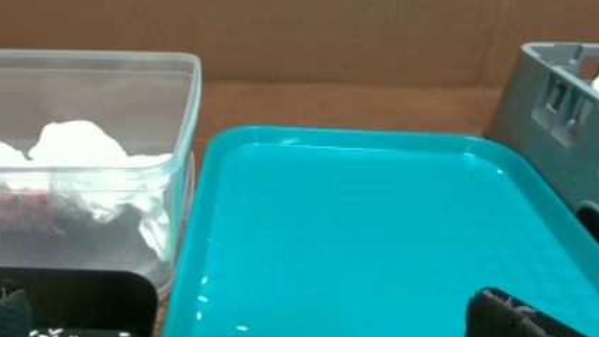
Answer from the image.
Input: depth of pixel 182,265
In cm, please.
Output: 30.2 centimetres.
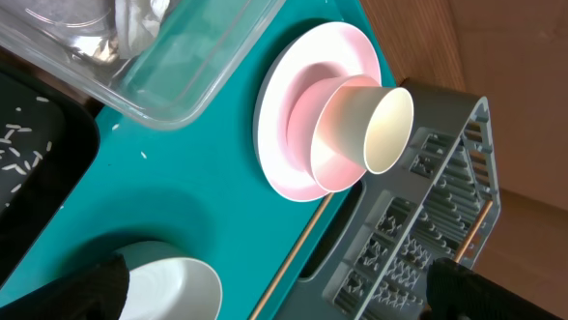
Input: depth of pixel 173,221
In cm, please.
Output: 26.8 centimetres.
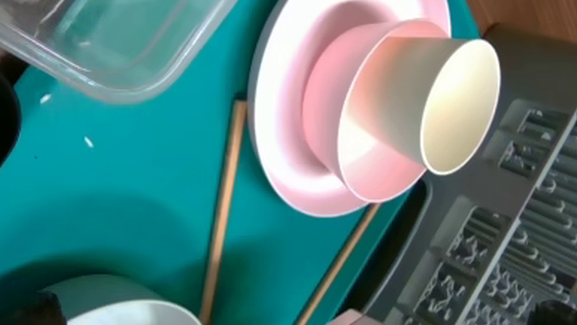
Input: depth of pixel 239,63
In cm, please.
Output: 27.5 centimetres.
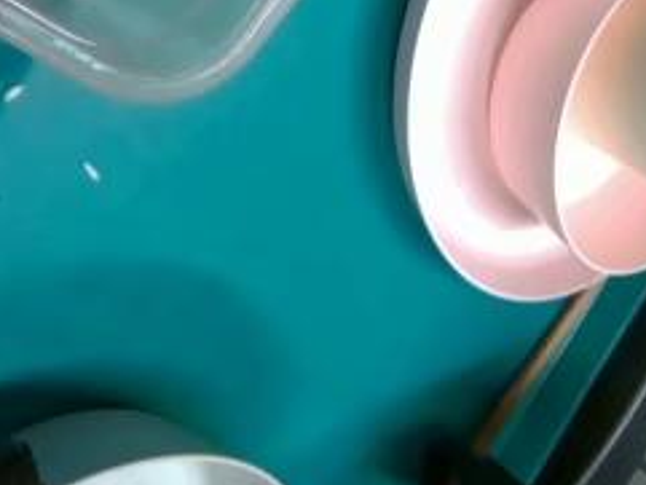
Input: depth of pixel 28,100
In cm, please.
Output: 22.9 centimetres.
